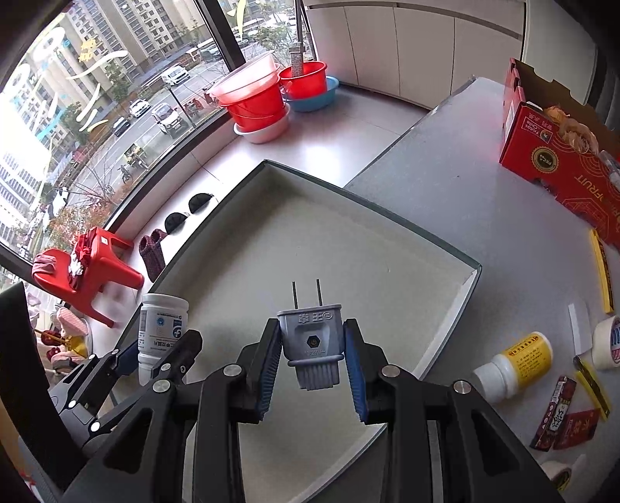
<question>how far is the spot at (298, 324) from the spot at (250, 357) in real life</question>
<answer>around 33 millimeters</answer>
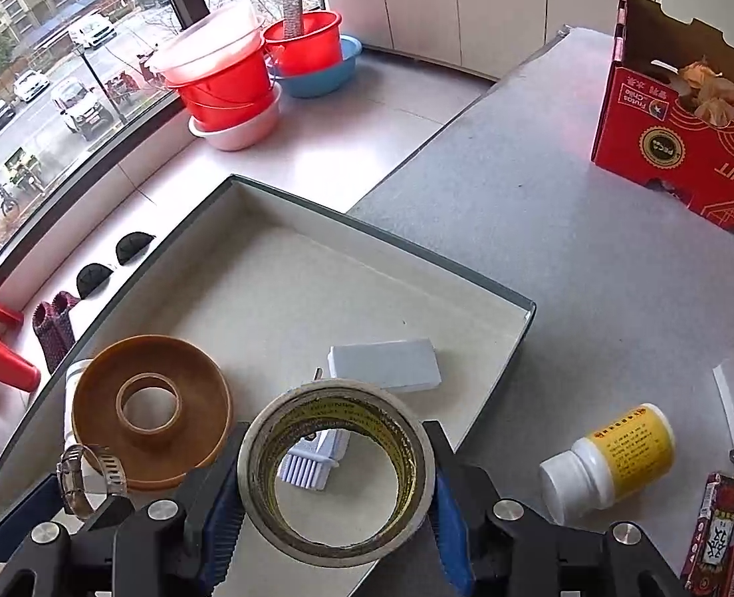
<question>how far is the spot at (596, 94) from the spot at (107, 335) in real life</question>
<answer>around 452 millimeters</answer>
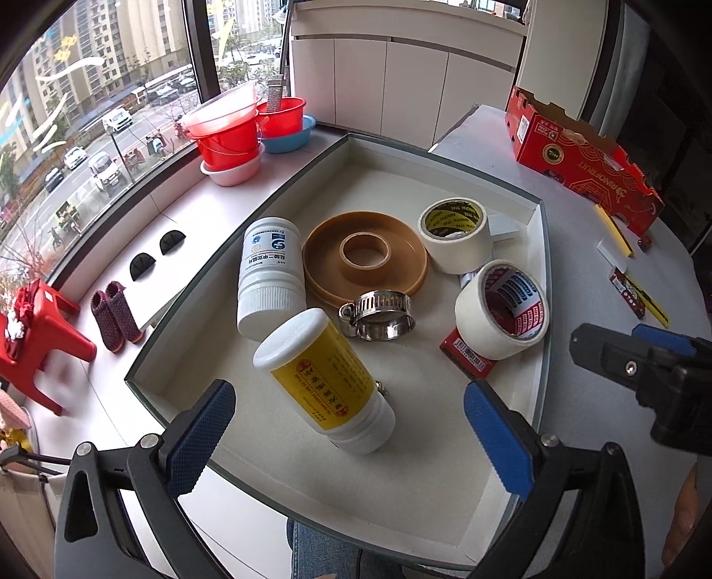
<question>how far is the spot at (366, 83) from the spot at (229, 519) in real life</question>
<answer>around 1747 millimeters</answer>
